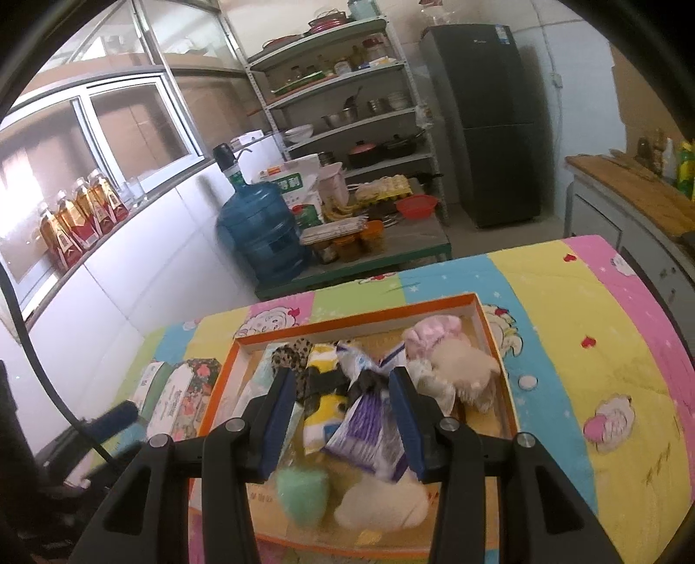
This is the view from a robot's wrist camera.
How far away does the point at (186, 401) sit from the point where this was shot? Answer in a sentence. Seen from the camera, the point at (186, 401) lies at a depth of 24.4cm.
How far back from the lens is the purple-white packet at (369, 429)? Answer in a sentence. The purple-white packet at (369, 429) appears at a camera distance of 14.1cm.
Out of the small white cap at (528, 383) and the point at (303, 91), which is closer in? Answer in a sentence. Comparing the small white cap at (528, 383) and the point at (303, 91), the smaller distance from the camera belongs to the small white cap at (528, 383).
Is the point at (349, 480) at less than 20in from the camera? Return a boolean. True
